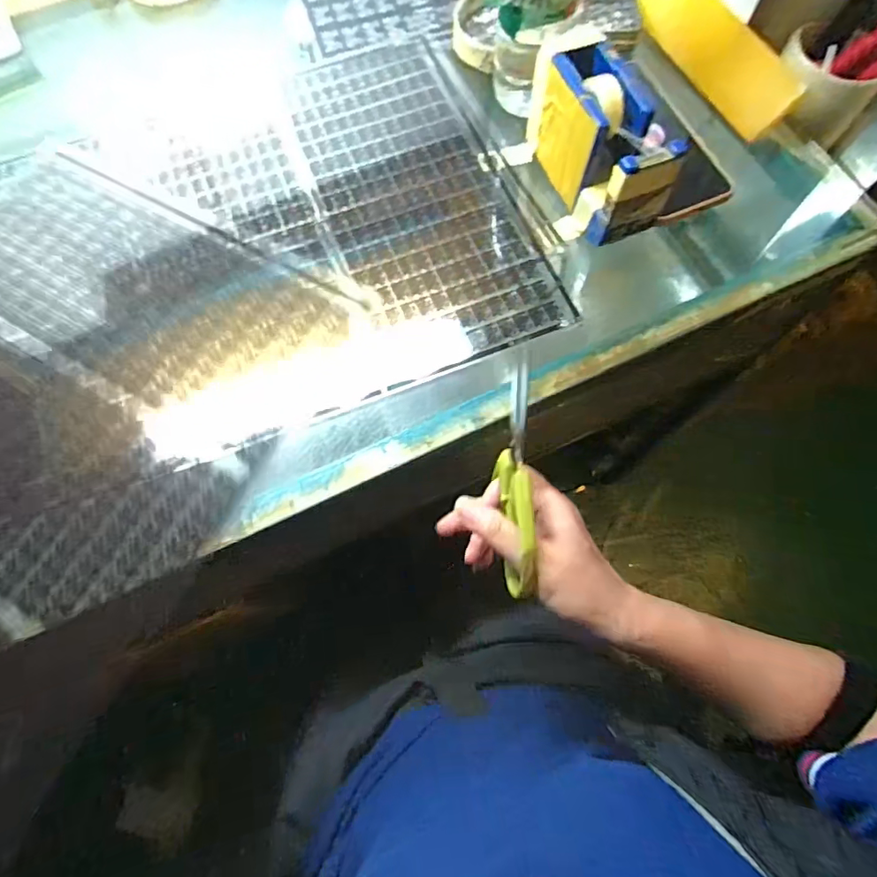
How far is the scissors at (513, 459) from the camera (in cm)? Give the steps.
Opposite edges: (517, 359), (529, 595)
Actual size across the view ≈ 15.8 cm
Apparent size = √((529 - 517)² + (595 - 359)²) = 236 px
Focal length ≈ 520 px
Depth = focal length · actual size / apparent size = 520 · 15.8 / 236 = 34.8 cm
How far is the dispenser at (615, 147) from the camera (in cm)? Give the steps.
Opposite edges: (557, 52), (653, 224)
Actual size across the view ≈ 14.9 cm
Apparent size = √((653 - 557)² + (224 - 52)²) = 197 px
Depth = focal length · actual size / apparent size = 520 · 14.9 / 197 = 39.3 cm
